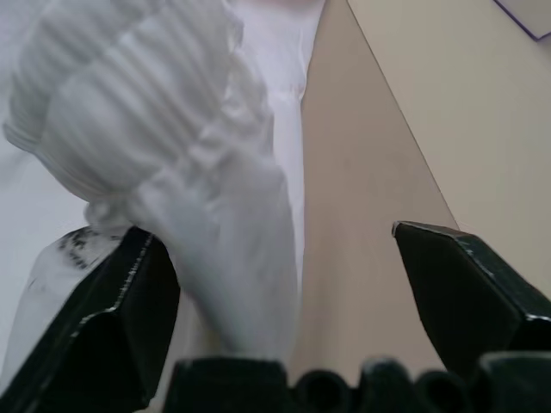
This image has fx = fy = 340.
In this picture, how far from the camera is point 240,157? 77 millimetres
camera to point 127,280 distance pls 63 millimetres
depth of point 71,151 64 millimetres
Say the depth of point 197,40. 69 millimetres
I want to know how far point 197,40 is from point 130,397. 72 millimetres
Hey, which is nearer the camera, point 193,99 or point 282,204? Point 193,99
